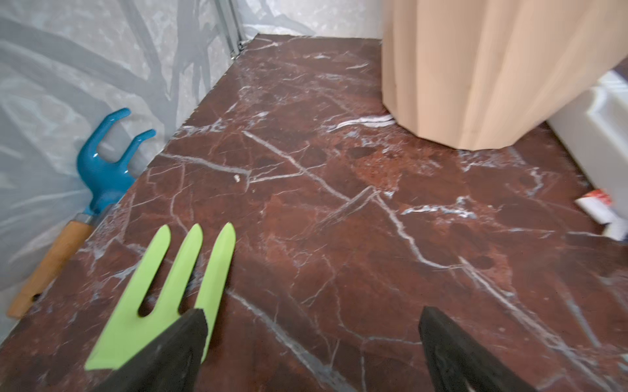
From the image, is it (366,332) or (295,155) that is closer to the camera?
(366,332)

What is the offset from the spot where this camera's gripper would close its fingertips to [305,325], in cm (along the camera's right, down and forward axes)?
(-0.5, 2.6, 4.2)

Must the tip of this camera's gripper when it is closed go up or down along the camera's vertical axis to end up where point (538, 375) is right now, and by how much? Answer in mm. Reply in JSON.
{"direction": "down", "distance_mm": 41}

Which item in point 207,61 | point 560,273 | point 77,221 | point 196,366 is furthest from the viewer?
point 207,61

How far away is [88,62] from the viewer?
219 millimetres

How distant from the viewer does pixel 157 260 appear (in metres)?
0.16

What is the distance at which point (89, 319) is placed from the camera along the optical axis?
0.482 ft

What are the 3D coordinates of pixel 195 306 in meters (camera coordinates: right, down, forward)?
(-0.075, 0.067, 0.140)

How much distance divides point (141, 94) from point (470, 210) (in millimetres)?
373

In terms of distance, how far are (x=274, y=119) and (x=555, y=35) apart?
0.22 metres

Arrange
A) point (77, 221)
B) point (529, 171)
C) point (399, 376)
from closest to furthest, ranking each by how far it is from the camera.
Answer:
point (399, 376) → point (529, 171) → point (77, 221)

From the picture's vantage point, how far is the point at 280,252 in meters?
0.16

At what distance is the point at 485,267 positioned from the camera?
15.0 cm

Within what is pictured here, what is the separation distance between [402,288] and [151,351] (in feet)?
0.44

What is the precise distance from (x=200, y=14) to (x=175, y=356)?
16.90 inches

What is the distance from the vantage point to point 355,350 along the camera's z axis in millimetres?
129

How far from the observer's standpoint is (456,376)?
3.05 inches

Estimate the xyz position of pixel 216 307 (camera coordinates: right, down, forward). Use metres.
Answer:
(-0.061, 0.067, 0.139)

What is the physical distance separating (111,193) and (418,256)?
30.3cm

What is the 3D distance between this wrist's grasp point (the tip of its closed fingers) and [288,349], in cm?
5.3

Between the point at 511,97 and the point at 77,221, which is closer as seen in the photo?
the point at 511,97

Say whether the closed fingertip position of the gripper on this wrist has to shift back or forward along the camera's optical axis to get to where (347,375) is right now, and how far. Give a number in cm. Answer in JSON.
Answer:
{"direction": "forward", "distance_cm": 2.7}

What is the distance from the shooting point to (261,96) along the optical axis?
0.28m

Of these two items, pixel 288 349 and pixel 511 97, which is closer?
pixel 288 349

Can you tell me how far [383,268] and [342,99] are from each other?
0.627 ft

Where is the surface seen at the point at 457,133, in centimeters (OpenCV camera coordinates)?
(12.6, -5.0, 19.0)

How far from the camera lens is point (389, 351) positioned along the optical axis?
0.418 ft
